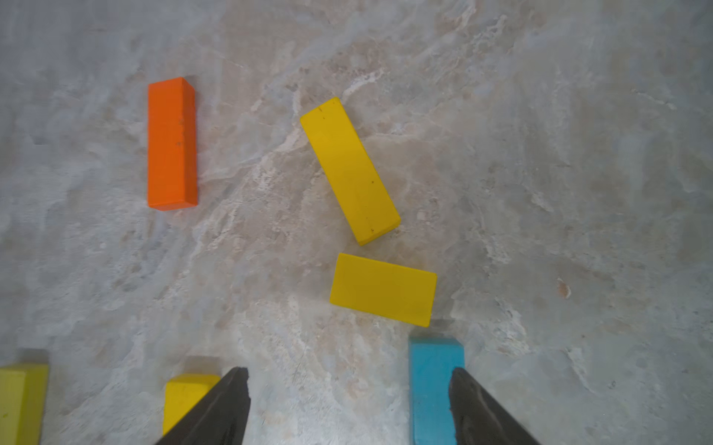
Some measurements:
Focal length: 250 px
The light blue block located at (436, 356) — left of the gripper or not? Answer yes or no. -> No
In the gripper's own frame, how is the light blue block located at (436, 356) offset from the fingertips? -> Right: 5.2 cm; down: 3.5 cm; forward: 3.9 cm
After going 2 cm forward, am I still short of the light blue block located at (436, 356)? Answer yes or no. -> Yes
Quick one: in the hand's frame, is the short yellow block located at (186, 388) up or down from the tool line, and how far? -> Down: 6.4 cm
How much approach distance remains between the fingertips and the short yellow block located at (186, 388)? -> 3.8 cm
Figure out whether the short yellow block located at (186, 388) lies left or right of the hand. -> Left
